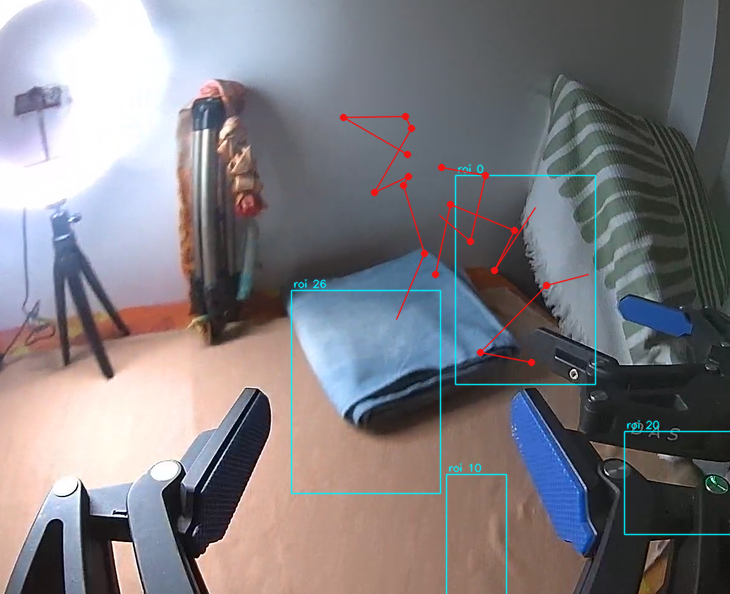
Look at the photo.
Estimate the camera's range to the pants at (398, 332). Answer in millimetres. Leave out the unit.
462
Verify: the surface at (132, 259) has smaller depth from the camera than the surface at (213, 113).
No
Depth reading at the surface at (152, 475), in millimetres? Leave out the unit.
69
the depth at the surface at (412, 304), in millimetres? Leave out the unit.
513
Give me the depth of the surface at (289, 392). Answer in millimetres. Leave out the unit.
409
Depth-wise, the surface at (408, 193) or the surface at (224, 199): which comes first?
surface at (224, 199)
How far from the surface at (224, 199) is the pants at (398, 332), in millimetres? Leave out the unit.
263
